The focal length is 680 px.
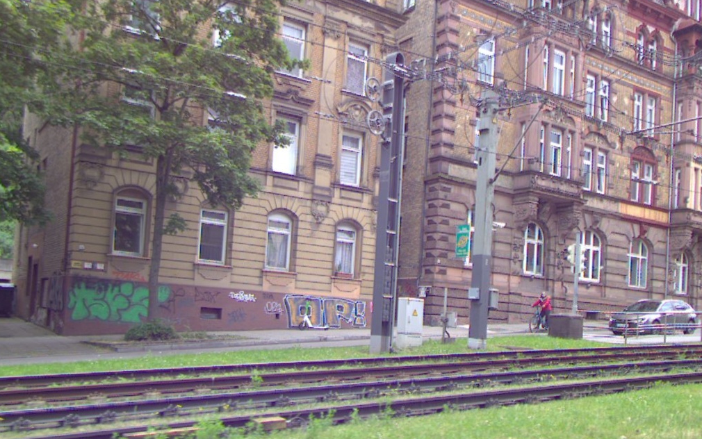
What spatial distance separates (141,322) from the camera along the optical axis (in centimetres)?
1909

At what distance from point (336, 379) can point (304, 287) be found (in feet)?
51.0

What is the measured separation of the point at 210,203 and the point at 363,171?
8.01m

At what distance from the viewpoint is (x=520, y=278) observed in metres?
33.4

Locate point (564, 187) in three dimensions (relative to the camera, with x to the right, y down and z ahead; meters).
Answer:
(10.25, -1.44, 33.55)

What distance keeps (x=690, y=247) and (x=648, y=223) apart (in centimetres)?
448

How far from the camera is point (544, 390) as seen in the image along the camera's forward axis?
31.2 ft

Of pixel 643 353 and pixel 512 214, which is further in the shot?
pixel 512 214

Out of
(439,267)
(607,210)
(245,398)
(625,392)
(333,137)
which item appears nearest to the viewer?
(245,398)

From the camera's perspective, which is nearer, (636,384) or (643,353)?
(636,384)

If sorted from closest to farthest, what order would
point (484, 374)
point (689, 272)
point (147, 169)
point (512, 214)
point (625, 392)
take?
point (625, 392) → point (484, 374) → point (147, 169) → point (512, 214) → point (689, 272)

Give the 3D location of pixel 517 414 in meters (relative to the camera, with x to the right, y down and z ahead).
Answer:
(1.70, 1.92, 6.92)

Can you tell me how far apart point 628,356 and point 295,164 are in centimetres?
1480

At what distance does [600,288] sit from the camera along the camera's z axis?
1434 inches

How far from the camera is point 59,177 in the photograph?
2375 cm

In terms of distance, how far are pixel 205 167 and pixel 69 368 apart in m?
9.75

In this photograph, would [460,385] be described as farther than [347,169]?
No

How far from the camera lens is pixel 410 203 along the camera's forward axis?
31614 millimetres

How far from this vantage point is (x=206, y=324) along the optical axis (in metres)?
23.7

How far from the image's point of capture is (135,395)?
29.3ft

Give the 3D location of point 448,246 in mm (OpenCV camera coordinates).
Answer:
(4302, 1193, 30514)

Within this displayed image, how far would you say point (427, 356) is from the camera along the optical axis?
1386 centimetres

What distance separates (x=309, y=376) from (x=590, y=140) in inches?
1158
